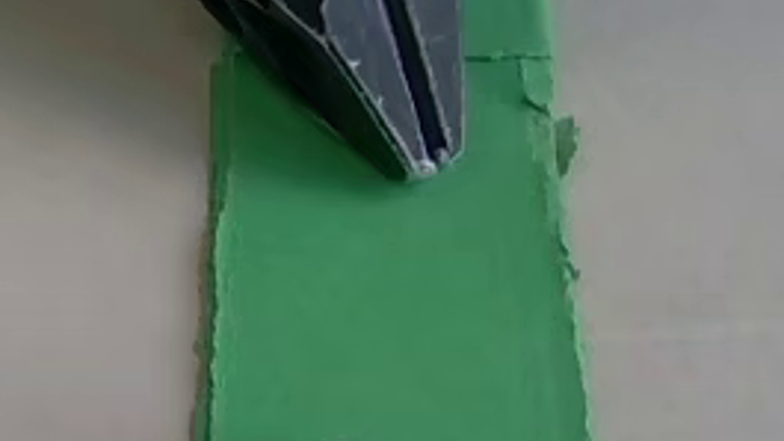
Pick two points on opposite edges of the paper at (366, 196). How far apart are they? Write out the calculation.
Actual span ≈ 3.9 cm
Opposite edges: (212, 209), (568, 181)
Apparent span = √((568 − 212)² + (209 − 181)²) = 357 px
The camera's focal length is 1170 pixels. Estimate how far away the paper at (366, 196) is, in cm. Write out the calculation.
Depth = focal length × actual span / apparent span = 1170 × 3.9 / 357 = 12.8 cm
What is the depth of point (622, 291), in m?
0.12
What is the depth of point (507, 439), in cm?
11.2
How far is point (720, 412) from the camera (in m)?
0.11
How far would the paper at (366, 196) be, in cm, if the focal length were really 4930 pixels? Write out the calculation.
Depth = focal length × actual span / apparent span = 4930 × 3.9 / 357 = 53.9 cm
